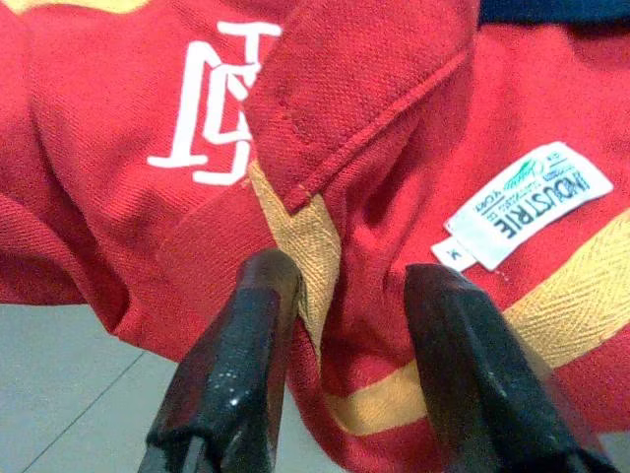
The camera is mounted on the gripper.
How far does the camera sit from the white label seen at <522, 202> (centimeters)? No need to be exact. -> Roughly 11 cm
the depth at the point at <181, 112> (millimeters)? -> Roughly 146 mm
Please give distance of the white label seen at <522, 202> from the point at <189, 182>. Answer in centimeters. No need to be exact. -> Roughly 10 cm
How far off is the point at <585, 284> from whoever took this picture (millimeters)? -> Roughly 92 mm
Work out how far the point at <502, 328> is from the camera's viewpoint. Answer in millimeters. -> Roughly 69 mm
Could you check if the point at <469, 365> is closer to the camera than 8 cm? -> Yes
